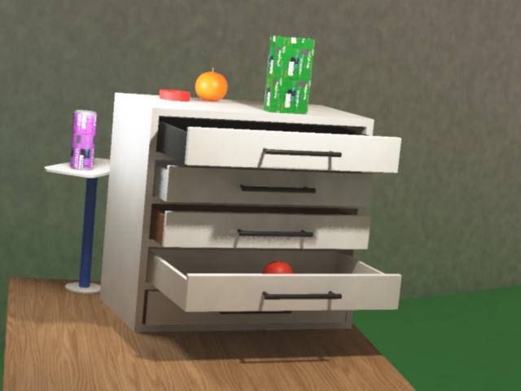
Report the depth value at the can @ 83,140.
9.3 ft.

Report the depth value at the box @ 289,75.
9.0 ft.

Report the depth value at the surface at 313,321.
9.2 ft.

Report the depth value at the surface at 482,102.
23.7 ft.

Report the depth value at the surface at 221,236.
8.6 ft.

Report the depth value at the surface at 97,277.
18.7 ft.

